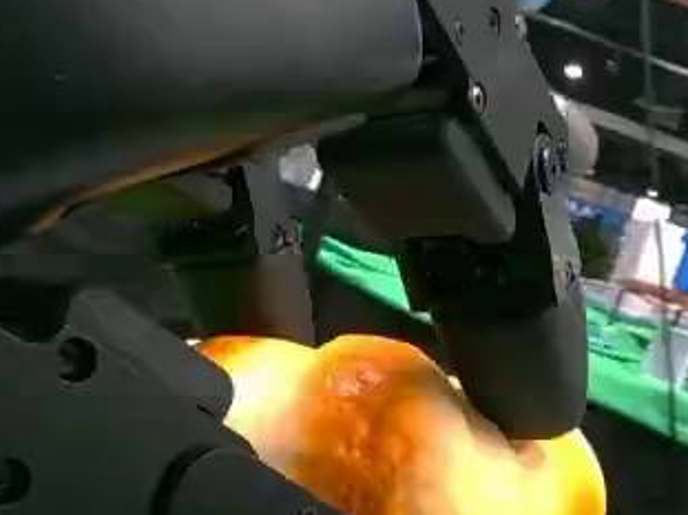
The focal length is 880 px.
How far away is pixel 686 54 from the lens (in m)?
5.577

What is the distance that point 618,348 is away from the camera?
3.363 feet

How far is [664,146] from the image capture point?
5.636m

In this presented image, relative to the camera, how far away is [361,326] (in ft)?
2.831

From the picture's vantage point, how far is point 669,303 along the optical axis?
1.022 meters

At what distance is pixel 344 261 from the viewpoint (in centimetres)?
88.9
